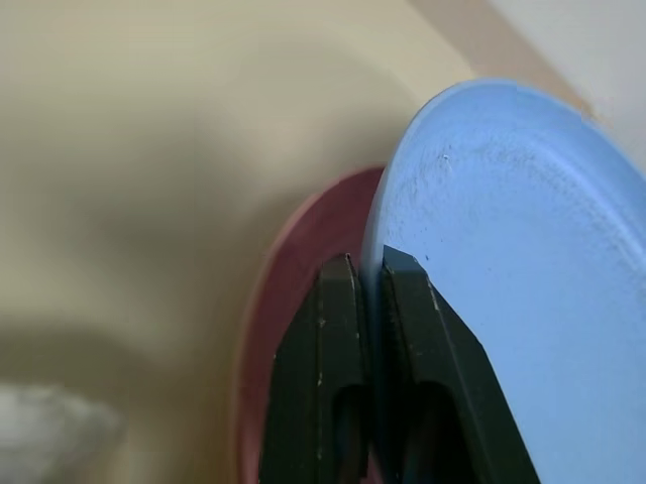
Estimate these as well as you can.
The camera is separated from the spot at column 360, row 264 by 8.6 centimetres.
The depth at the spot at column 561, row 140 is 17.9 centimetres.
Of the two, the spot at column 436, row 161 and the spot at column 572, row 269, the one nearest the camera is the spot at column 436, row 161.
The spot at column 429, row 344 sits 6.4 centimetres from the camera.
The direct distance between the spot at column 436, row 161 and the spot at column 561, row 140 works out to 8.1 centimetres.
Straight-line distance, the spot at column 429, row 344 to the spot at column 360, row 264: 2.6 centimetres.
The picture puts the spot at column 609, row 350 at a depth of 17.0 centimetres.
